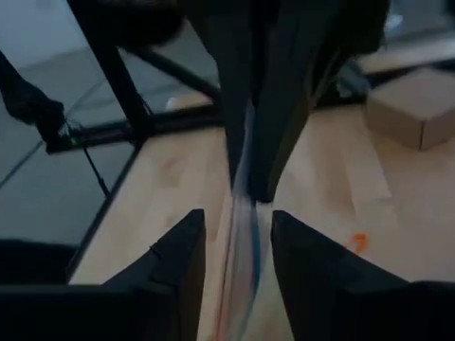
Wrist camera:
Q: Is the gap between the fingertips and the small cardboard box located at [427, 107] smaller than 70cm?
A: yes
